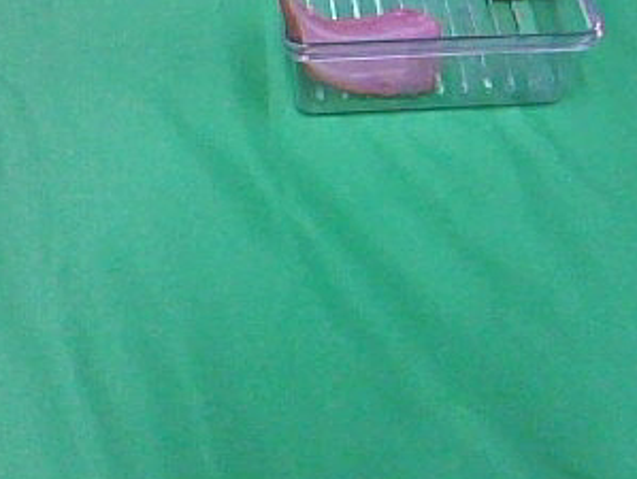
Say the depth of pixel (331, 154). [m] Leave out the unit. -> 0.443
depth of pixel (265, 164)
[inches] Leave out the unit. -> 17.3
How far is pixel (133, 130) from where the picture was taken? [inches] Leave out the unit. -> 17.6
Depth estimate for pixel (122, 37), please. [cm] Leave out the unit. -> 47.5
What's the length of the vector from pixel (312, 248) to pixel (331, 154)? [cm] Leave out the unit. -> 4.7
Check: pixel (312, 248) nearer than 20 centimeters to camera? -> no
